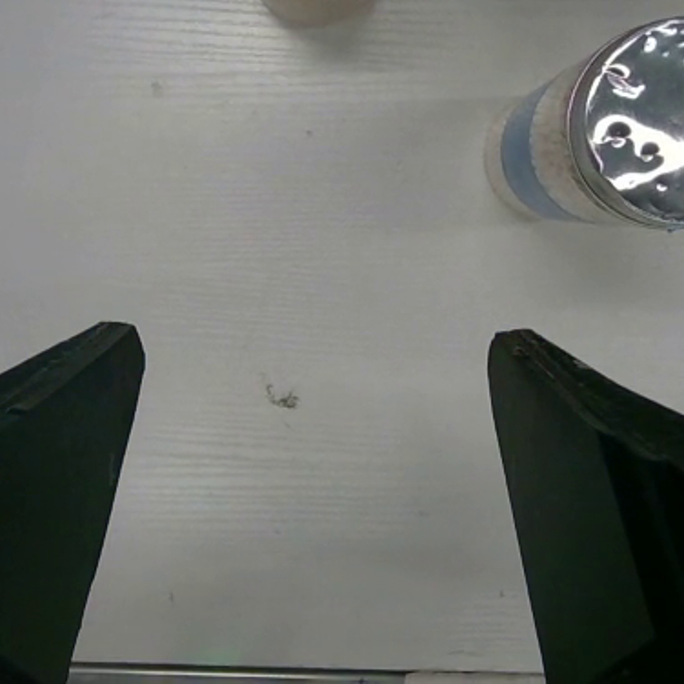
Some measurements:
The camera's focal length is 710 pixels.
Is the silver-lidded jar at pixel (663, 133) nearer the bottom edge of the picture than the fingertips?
No.
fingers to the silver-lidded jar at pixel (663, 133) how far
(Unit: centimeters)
11 cm from the fingertips.
